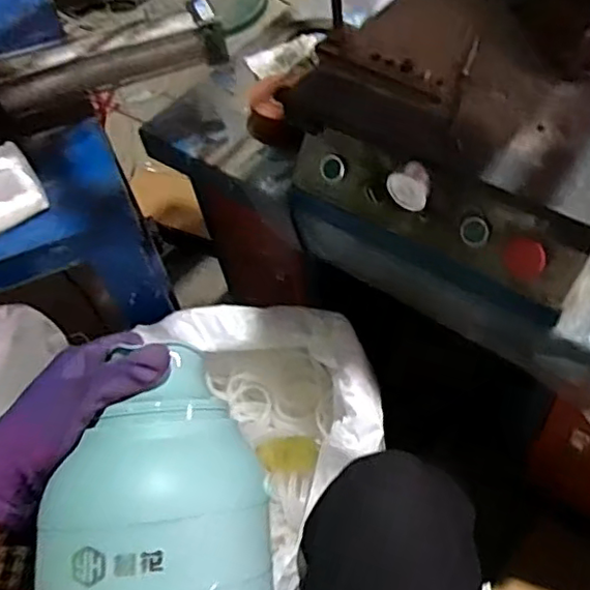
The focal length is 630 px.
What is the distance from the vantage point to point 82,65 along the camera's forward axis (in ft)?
2.424

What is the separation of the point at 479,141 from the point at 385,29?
0.672 feet

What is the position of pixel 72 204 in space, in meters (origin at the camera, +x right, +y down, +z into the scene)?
(-0.229, -0.098, 0.704)

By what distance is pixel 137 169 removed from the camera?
1.684m

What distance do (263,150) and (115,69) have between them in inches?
7.98

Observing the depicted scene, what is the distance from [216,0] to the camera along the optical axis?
2147mm

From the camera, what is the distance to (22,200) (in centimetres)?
68.3

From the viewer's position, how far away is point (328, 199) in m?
0.741

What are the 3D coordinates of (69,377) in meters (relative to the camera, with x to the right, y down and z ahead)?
(-0.142, 0.053, 0.434)

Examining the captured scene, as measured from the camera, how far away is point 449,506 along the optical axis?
0.527m

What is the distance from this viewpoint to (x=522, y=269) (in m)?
0.611

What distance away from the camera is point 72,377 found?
434mm

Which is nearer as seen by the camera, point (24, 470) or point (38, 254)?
point (24, 470)

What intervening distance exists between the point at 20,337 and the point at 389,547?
0.568m

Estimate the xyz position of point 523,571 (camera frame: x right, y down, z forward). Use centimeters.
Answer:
(35.2, 41.9, 92.2)

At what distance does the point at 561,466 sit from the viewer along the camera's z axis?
90.6 centimetres

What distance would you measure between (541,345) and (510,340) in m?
0.038

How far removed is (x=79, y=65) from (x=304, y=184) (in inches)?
11.13

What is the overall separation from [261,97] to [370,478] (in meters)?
0.532
